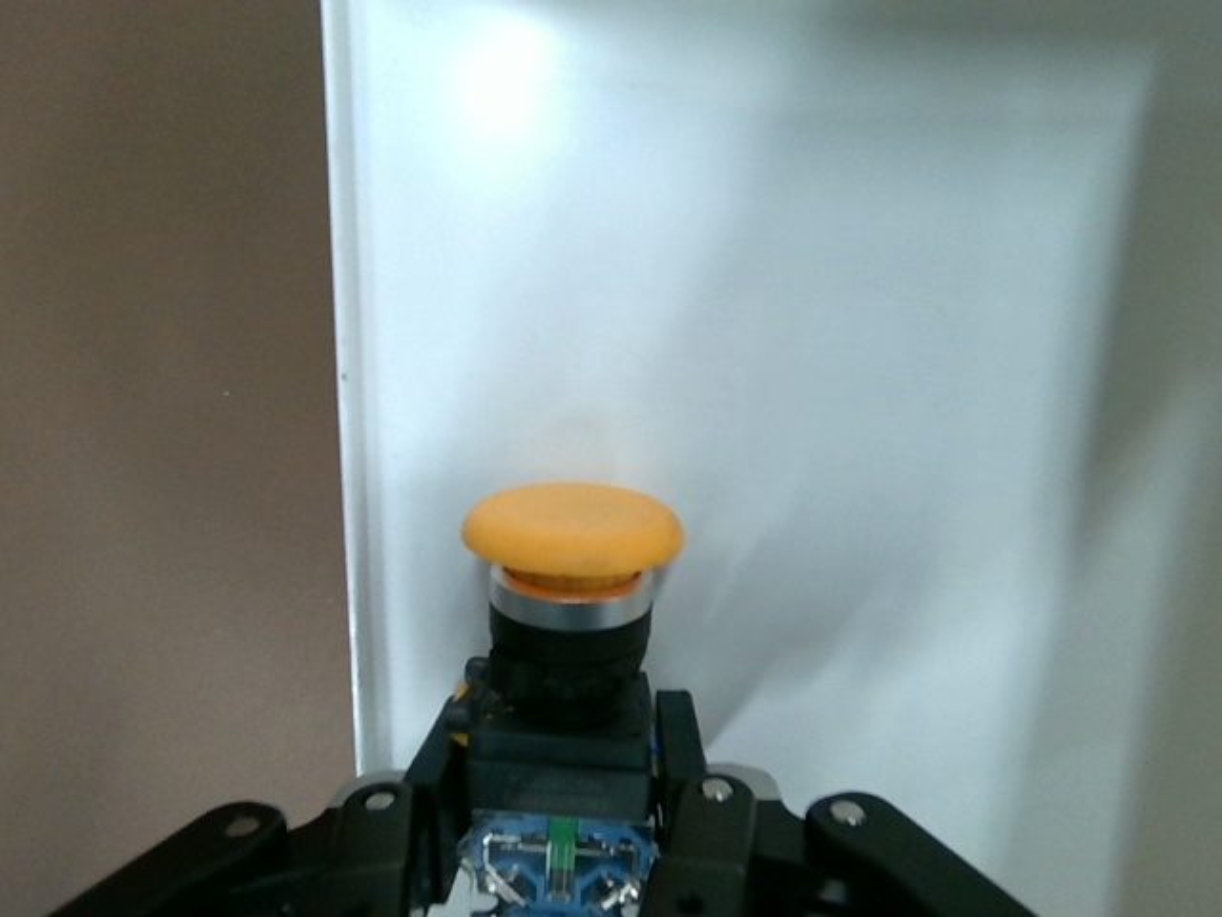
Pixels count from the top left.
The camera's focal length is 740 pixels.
### The yellow cap, length end to end, in centimeters?
3.6

### Tell me the distance between the camera and the yellow cap. In centimeters, please.
11.8

